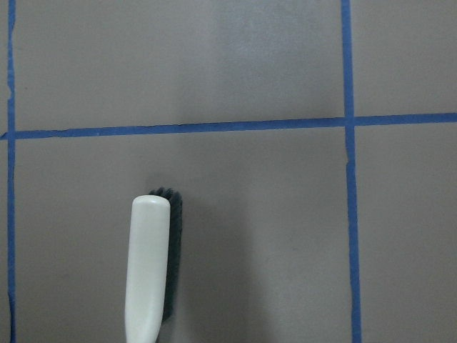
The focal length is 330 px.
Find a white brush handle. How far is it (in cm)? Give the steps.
Position in the image: (150, 224)
Edges: (128, 268), (166, 270)
Size in the image = sqrt((166 - 128)**2 + (270 - 268)**2) = 38 px
Real size ~ 3.7 cm
Distance from the camera = focal length * real size / size in the image = 330 * 3.7 / 38 = 32.1 cm
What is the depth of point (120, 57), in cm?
39.1
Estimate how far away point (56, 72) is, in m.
0.400
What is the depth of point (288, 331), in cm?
36.3
